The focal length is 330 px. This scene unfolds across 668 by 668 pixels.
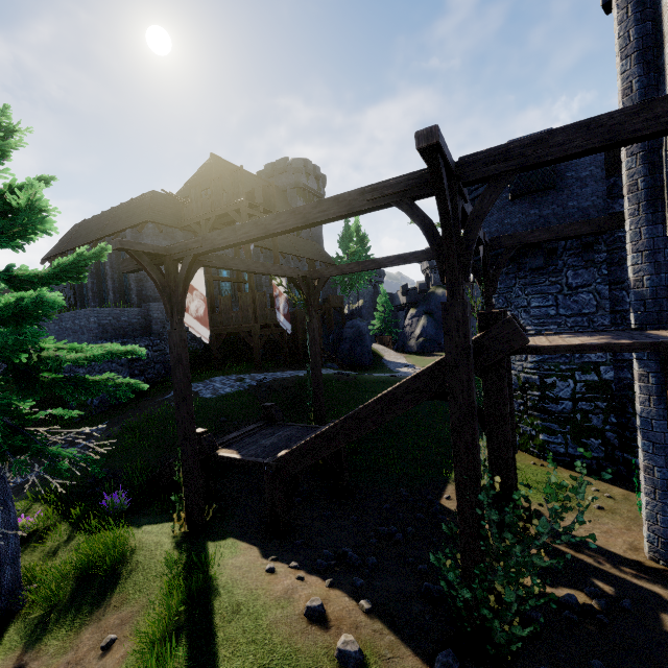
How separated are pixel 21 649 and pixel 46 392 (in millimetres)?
20014

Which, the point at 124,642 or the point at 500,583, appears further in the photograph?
the point at 124,642

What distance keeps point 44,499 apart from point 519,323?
14.3 metres

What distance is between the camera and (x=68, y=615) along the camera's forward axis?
6.08 m

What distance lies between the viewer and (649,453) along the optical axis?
698 centimetres

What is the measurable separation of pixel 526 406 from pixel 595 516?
15.0 feet

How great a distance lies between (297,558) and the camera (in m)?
6.85

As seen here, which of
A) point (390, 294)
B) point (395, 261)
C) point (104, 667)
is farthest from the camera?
point (390, 294)

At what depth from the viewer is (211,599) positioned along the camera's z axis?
18.0ft

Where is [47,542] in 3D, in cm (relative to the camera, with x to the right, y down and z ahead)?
(-715, 520, 834)

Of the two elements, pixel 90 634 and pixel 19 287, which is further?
pixel 19 287

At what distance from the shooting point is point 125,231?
24.5m

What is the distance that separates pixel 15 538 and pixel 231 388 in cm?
1114

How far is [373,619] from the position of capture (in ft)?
16.7

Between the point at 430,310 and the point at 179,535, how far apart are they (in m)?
52.2

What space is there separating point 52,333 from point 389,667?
26188 mm

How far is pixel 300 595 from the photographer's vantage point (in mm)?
5473

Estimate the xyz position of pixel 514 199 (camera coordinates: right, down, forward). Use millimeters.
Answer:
(6519, -4856, 12094)

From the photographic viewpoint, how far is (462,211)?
5.73 metres

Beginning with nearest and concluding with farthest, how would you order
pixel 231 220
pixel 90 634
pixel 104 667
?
pixel 104 667 → pixel 90 634 → pixel 231 220

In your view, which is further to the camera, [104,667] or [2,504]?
[2,504]

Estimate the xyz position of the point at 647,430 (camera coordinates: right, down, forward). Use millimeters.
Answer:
(6548, 2016, 6973)

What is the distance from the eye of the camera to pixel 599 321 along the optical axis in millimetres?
11336
